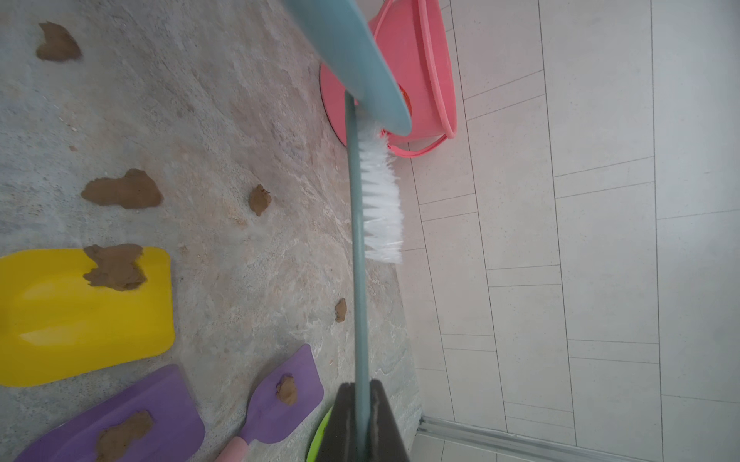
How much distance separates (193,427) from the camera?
7.68 inches

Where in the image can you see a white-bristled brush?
[380, 193]

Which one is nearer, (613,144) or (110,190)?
(110,190)

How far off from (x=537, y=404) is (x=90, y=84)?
0.864 m

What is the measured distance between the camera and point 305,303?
0.338 m

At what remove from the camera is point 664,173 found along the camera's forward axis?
0.419m

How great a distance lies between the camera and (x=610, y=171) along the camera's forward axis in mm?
445

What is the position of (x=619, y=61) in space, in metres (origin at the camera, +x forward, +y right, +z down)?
(0.407, 0.409, -0.269)

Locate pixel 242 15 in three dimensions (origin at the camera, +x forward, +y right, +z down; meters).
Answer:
(0.303, -0.136, -0.250)

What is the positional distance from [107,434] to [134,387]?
0.97 inches

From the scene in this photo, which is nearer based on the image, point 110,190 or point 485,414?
point 110,190

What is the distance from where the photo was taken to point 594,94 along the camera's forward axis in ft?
1.402

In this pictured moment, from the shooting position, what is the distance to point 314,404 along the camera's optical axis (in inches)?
11.92

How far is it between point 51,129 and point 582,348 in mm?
801

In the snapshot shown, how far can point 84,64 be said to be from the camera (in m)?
0.177

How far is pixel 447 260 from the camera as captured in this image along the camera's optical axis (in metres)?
0.606

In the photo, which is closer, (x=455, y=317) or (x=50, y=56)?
(x=50, y=56)

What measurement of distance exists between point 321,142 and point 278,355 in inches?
11.60
